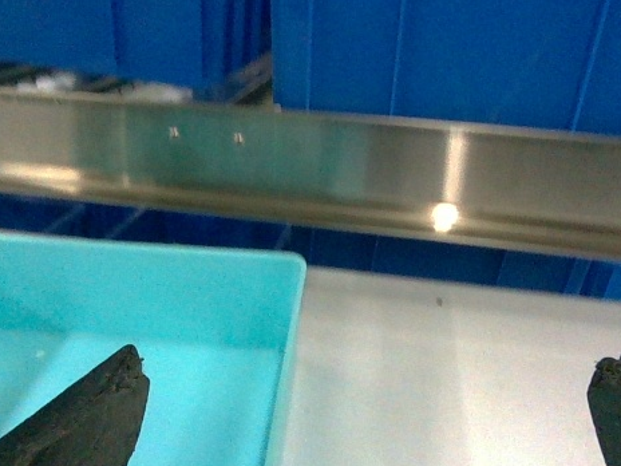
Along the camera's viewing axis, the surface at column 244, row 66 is 0.625m out.
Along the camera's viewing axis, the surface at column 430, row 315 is 0.491m out.
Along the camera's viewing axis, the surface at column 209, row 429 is 0.387m out.
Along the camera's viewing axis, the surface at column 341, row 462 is 0.367m out.
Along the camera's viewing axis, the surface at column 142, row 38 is 0.583m out.
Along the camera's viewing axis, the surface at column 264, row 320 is 0.429m out.
